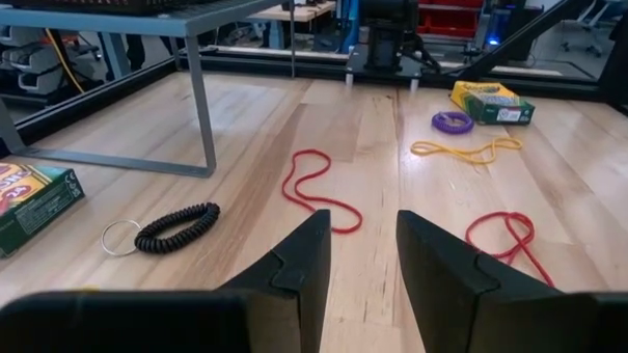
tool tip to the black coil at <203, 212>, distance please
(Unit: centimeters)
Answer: 19.0
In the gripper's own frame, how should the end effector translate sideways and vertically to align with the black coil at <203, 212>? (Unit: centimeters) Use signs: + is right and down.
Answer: (-11.3, 6.6)
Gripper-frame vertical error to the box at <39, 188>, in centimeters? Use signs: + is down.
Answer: 4.1
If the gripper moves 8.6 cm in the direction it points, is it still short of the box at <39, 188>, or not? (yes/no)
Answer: Yes
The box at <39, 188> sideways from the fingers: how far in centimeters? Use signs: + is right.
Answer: -22.6
